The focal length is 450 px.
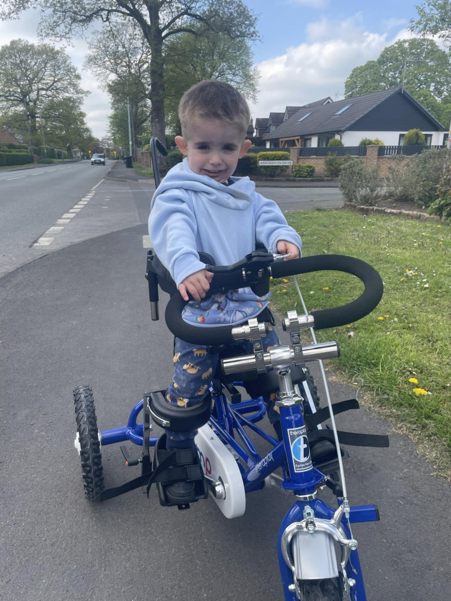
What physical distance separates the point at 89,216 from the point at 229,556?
11.0 metres

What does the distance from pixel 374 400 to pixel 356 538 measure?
3.98ft

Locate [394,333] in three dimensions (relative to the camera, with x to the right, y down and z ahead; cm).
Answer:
(146, 29, 393)

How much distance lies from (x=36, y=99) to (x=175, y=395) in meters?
76.6

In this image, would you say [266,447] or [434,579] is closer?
[434,579]

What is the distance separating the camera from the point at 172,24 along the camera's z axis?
26.6 meters

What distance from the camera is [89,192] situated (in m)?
20.1

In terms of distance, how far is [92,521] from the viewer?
7.45 ft

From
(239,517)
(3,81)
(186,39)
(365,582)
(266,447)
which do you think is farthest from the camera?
(3,81)

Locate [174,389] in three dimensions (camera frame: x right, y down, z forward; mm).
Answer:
(-224, 386, 1974)

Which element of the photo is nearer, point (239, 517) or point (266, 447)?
point (239, 517)

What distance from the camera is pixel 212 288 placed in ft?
4.74

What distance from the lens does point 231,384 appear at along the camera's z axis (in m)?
2.19

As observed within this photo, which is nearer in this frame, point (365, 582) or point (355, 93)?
point (365, 582)

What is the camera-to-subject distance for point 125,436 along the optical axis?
2.58 metres

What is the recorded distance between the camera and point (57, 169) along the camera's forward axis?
47.1 meters

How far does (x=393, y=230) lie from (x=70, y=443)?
6.99 meters

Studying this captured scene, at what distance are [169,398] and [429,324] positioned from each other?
2.91 meters

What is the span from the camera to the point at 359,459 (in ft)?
8.80

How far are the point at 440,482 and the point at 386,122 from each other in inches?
1753

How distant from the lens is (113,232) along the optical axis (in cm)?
959

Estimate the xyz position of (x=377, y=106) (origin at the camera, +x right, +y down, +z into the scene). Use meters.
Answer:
(13.41, -17.12, 39.94)

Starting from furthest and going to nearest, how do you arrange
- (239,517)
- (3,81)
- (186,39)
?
(3,81) > (186,39) > (239,517)
